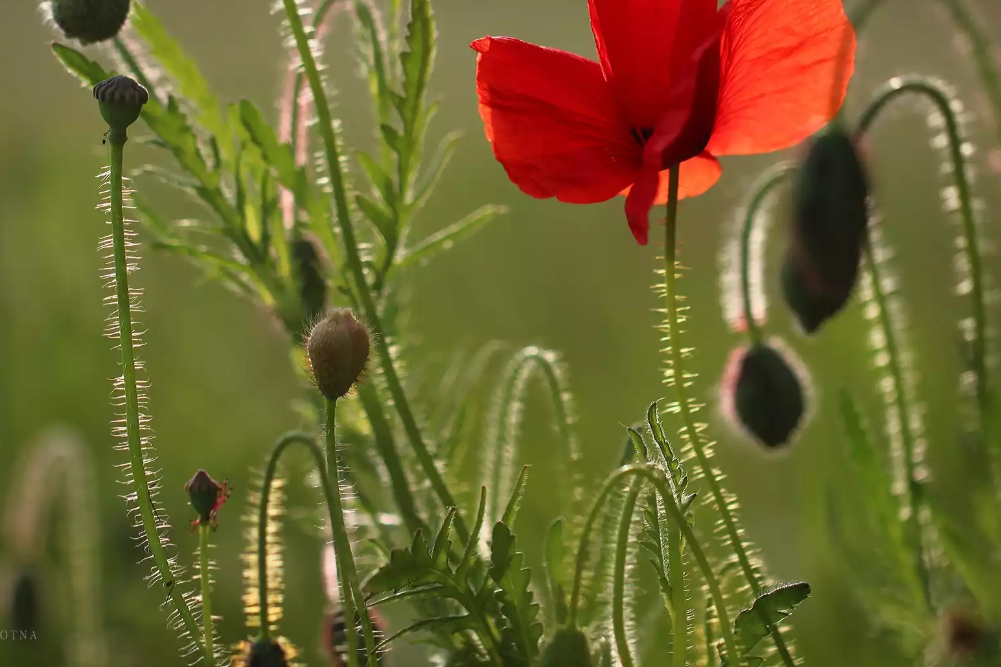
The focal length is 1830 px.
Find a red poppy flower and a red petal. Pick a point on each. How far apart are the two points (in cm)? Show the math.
Red poppy flower: at (667, 76), depth ≈ 33.2 cm
Red petal: at (652, 13), depth ≈ 33.0 cm
Offset across the image ≈ 1.1 cm
Depth offset = 33.2 - 33.0 = 0.2 cm
Straight-line distance = √(offset across the image² + depth offset²) = √(1.1² + 0.2²) = 1.1 cm
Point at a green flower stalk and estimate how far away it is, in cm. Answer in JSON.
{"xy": [128, 384], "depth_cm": 30.8}
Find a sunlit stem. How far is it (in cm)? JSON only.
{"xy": [335, 175], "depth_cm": 35.3}
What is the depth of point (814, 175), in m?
0.351
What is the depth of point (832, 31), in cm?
31.9
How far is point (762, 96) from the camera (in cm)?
32.7
